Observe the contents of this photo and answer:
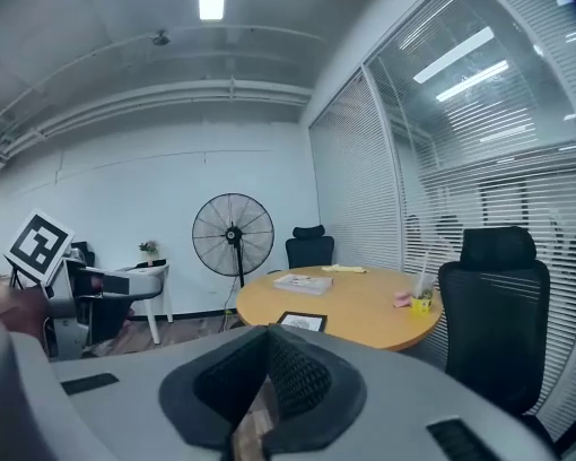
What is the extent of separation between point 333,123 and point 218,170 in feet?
4.666

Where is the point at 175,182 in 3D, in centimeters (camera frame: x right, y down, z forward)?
(-135.9, -60.4, 179.4)

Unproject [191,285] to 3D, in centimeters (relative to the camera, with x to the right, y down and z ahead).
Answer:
(-115.2, 65.7, 179.3)

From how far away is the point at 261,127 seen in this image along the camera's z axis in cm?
214.7

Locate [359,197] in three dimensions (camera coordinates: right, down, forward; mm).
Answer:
(605, -281, 1389)

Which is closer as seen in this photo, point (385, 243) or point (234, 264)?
point (385, 243)

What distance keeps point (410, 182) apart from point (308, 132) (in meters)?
1.560

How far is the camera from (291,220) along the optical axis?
2143 millimetres

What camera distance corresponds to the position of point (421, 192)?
2.941ft

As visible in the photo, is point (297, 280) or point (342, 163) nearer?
point (297, 280)

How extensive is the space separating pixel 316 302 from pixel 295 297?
0.104 metres

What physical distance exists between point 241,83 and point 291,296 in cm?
215.7

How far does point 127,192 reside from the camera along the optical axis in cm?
159.1

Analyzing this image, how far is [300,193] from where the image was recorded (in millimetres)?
2189

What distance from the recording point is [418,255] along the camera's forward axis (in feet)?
3.063

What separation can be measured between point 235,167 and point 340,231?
145.9cm

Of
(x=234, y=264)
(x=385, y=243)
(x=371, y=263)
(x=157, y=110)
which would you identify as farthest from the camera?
(x=157, y=110)

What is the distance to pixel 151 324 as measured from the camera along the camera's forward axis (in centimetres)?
119.2

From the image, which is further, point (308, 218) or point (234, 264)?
point (308, 218)

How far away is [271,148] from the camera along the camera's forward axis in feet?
7.086

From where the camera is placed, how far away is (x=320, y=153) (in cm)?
190.4

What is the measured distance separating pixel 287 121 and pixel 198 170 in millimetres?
1432

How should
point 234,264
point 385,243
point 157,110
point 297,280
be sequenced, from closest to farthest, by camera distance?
point 297,280, point 385,243, point 234,264, point 157,110
